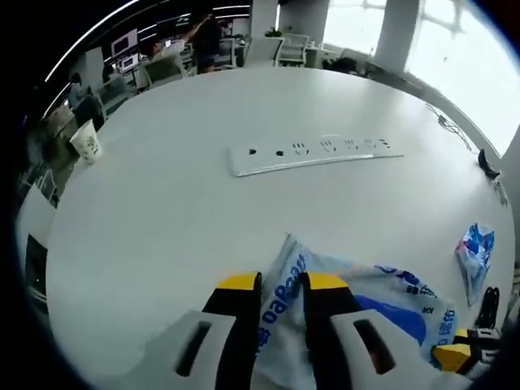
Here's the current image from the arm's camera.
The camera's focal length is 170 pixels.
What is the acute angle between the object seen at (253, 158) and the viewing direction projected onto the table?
~79°.
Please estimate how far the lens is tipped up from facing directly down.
~36°.
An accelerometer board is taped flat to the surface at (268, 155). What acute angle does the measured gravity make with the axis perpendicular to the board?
~0°.
